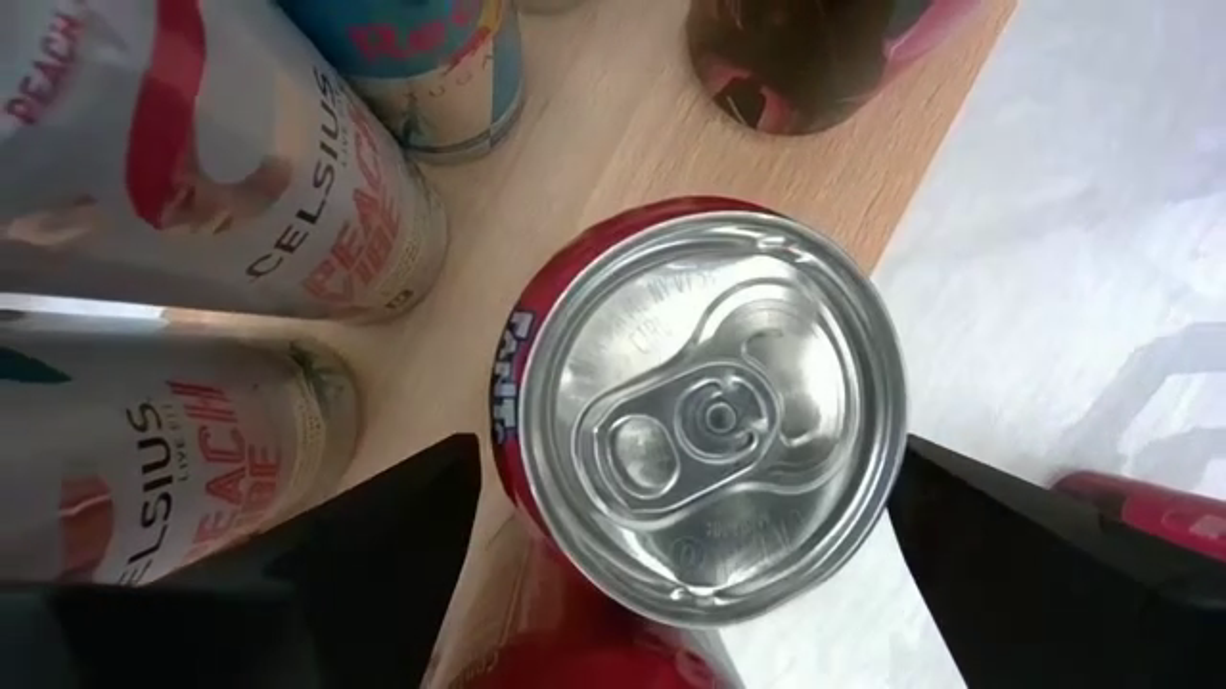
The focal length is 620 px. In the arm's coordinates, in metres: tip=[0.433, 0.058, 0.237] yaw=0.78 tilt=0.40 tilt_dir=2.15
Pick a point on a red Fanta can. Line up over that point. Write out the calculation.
Red Fanta can: pixel (709, 410)
Spot straight below the gripper: (675, 458)
Gap right in the picture ≈ -0.001 m
Gap up in the picture ≈ 0.011 m
Picture right, in the arm's axes = (cos(yaw), sin(yaw)) = (cos(0.78), sin(0.78)) = (0.711, 0.703)
Picture up, in the arm's axes = (-sin(yaw), cos(yaw)) = (-0.703, 0.711)
Move = gap right × picture right + gap up × picture up = -0.001 × (0.711, 0.703) + 0.011 × (-0.703, 0.711) = (-0.008, 0.007) m
Goal = tip + move = (0.433, 0.058) + (-0.008, 0.007) = (0.425, 0.065) m
Length of the move = √((-0.008)² + 0.007²) = 0.011 m
Already lined up (within 0.02 m)? 0.011 < 0.02, so yes
